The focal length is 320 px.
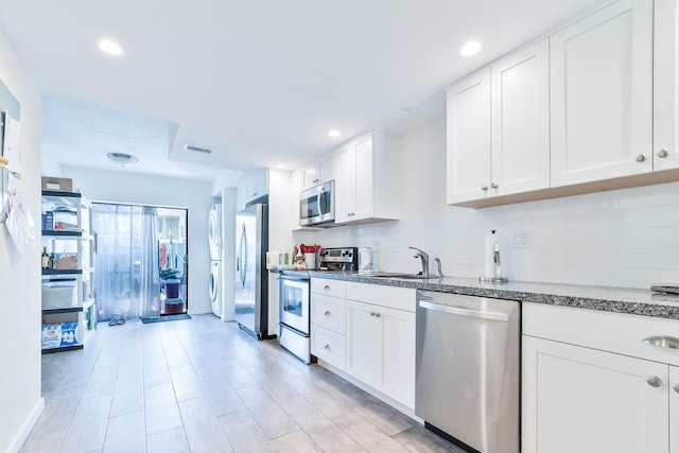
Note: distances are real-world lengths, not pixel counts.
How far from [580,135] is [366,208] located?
1713 millimetres

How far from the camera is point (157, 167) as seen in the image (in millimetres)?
5223

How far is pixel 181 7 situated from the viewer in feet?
5.03

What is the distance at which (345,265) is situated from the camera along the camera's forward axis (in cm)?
365

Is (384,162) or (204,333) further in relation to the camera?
(204,333)

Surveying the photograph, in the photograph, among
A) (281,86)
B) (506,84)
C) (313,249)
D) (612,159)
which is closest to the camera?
(612,159)

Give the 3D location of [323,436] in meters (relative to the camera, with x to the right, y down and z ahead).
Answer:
(-0.10, 1.26, 1.94)

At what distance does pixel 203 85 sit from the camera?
88.4 inches

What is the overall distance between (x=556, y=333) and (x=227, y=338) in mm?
3812

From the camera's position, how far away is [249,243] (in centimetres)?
445

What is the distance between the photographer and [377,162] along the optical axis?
2.96 metres

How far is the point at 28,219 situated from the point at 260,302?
8.39 ft

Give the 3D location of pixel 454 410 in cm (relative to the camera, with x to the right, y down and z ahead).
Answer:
(62, 100, 176)

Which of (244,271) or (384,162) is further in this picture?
(244,271)

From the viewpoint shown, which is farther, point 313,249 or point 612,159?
point 313,249

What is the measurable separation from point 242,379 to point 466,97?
283 centimetres

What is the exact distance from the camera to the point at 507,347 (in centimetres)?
151

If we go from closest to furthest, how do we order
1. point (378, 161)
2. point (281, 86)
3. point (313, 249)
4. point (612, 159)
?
1. point (612, 159)
2. point (281, 86)
3. point (378, 161)
4. point (313, 249)

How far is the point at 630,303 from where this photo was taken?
3.78ft

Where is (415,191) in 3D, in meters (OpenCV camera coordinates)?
(0.69, -0.32, 2.93)

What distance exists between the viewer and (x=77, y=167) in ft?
17.3

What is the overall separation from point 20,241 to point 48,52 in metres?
1.10

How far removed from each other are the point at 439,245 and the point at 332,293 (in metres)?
1.02
